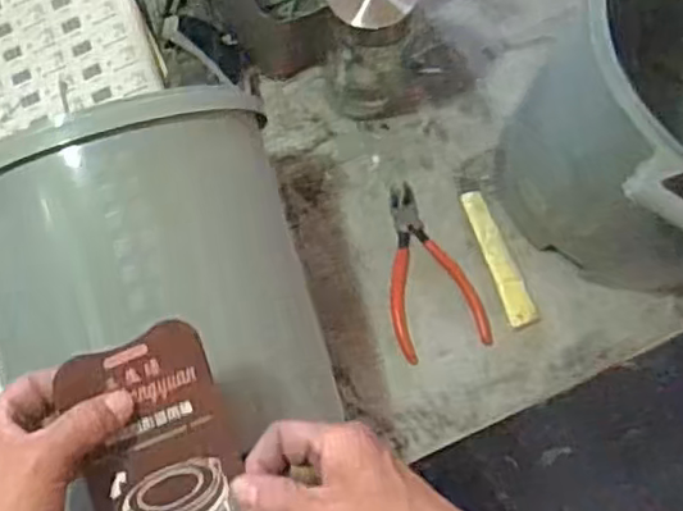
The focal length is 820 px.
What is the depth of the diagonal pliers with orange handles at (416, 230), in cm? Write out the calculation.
Edge pixels: (393, 186), (492, 344)
Physical size ≈ 15.8 cm
Size in the image = √((492 − 393)² + (344 − 186)²) = 186 px
Distance from the camera = focal length × physical size ÷ size in the image = 820 × 15.8 ÷ 186 = 69.7 cm
